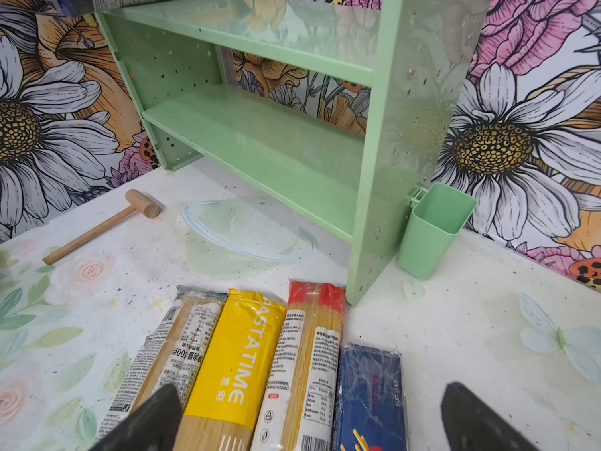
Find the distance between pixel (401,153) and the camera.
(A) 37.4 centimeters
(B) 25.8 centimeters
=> (B) 25.8 centimeters
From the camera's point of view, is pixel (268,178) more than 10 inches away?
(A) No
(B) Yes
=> (B) Yes
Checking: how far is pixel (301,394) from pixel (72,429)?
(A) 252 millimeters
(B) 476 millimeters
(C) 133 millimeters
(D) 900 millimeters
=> (A) 252 millimeters
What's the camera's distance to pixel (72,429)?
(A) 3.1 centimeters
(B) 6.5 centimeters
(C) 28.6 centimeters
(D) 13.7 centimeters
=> (C) 28.6 centimeters
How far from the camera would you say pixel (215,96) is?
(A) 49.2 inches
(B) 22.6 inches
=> (B) 22.6 inches
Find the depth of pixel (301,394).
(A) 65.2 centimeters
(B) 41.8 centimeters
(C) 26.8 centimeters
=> (C) 26.8 centimeters
